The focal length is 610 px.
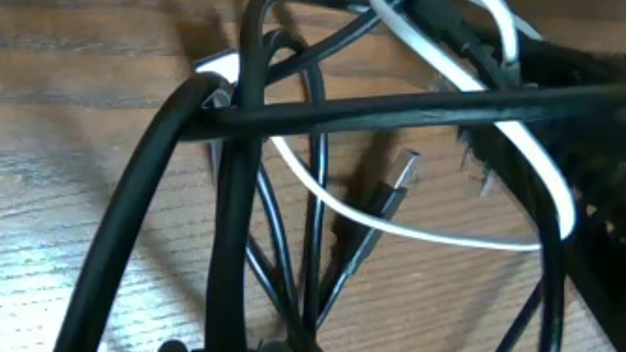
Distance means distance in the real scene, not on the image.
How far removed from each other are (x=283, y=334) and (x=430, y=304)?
61mm

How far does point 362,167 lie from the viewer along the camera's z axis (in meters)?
0.21

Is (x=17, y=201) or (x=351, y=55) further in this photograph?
(x=351, y=55)

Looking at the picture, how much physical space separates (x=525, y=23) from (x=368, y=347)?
126 mm

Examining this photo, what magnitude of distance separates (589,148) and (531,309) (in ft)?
0.41

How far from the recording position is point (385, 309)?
0.740ft

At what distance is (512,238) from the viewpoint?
0.24 meters

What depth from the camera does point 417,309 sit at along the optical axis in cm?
23.3

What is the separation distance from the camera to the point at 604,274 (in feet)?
0.50

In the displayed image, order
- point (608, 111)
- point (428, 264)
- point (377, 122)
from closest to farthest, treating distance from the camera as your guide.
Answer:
1. point (377, 122)
2. point (608, 111)
3. point (428, 264)

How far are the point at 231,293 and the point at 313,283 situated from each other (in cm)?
11.5

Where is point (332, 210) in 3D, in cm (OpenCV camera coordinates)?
(0.6, 1.1, 20.3)

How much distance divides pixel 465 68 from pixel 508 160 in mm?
26

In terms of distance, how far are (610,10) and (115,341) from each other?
213 millimetres

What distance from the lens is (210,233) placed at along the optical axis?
18.4cm

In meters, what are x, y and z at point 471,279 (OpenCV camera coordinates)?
(0.059, 0.039, 0.242)

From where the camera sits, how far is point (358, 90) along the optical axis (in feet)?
0.65

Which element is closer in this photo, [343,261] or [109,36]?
[109,36]

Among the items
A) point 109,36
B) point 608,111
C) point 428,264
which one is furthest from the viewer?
point 428,264

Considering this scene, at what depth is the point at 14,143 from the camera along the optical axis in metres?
0.15

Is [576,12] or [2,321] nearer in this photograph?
[2,321]

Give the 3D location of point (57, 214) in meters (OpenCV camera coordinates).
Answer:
(-0.071, 0.011, 0.160)

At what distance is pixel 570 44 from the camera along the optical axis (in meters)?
0.24
